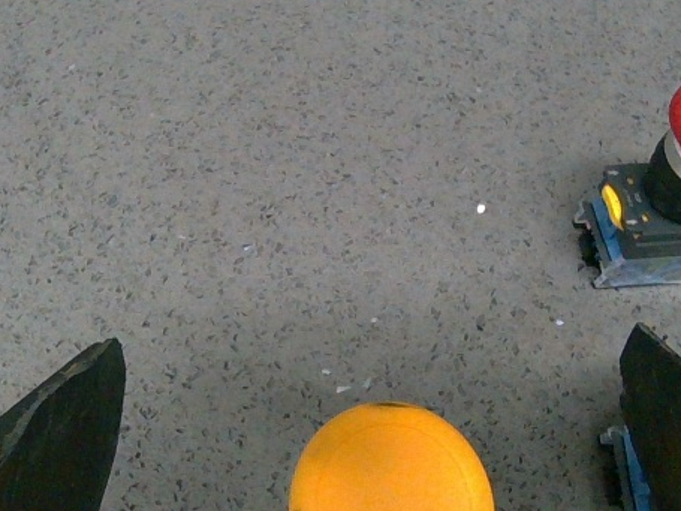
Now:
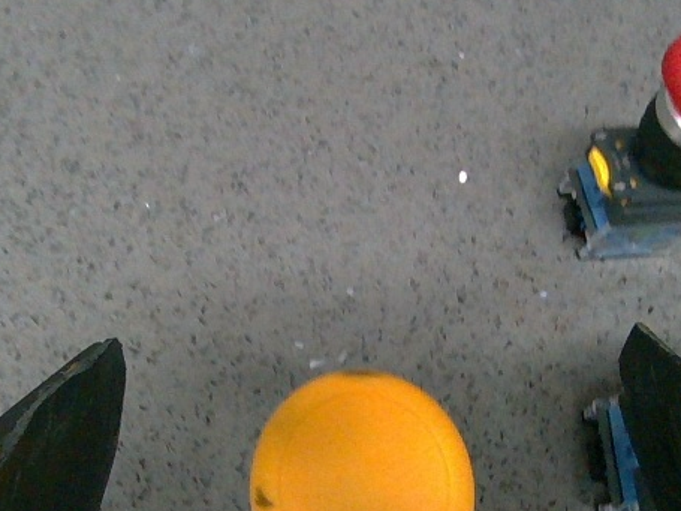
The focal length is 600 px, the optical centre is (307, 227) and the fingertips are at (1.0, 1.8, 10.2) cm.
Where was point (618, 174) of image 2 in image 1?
[630, 210]
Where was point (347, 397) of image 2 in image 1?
[378, 425]
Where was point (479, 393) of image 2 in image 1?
[498, 418]
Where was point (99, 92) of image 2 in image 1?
[134, 128]
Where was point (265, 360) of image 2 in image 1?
[294, 386]
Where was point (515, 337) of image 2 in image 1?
[533, 364]
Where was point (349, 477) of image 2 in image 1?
[381, 500]
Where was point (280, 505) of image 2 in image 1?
out of view
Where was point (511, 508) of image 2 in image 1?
out of view
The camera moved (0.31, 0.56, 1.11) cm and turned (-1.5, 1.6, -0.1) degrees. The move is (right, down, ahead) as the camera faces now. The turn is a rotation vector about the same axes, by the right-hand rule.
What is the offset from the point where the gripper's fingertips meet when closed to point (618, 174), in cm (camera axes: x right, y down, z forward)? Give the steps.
In image 1: (630, 210)
Lens distortion: small
Without the rotation = (630, 210) rotated by (1.5, -1.6, 0.1) degrees = (609, 195)
Shift in y = 195 - 174 = 21 px
Pixels from centre = 195 - 227 = -32 px
Depth = (focal length · move down - pixels from centre · move ahead) / shift = (600 · 0.56 - (-32) · 1.11) / 21 = (336 - (-35.52)) / 21 = 371.52 / 21 = 17.7 cm
Right of the camera = (x - centre x) · depth / focal length = (618 - 307) · 17.7 / 600 = 9.2 cm
Down from the camera = (y - centre y) · depth / focal length = (174 - 227) · 17.7 / 600 = -1.6 cm
From the fingertips = (right, down, depth) - fingertips = (9.2, -1.6, 17.7) - (1.0, 1.8, 10.2) = (8.2, -3.4, 7.5) cm
Would closing now pinch that exact spot? no
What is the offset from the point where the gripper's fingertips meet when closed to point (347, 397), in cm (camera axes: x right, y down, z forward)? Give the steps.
In image 1: (378, 425)
Lens distortion: small
Without the rotation = (378, 425) rotated by (1.5, -1.6, 0.1) degrees = (360, 407)
Shift in x = 360 - 347 = 13 px
Pixels from centre = 360 - 307 = 53 px
Depth = (focal length · move right - pixels from centre · move ahead) / shift = (600 · 0.31 - 53 · 1.11) / 13 = (186 - 58.83) / 13 = 127.17 / 13 = 9.8 cm
Right of the camera = (x - centre x) · depth / focal length = (347 - 307) · 9.8 / 600 = 0.7 cm
Down from the camera = (y - centre y) · depth / focal length = (397 - 227) · 9.8 / 600 = 2.8 cm
From the fingertips = (right, down, depth) - fingertips = (0.7, 2.8, 9.8) - (1.0, 1.8, 10.2) = (-0.3, 1.0, -0.4) cm
Would closing now pinch that exact spot? yes
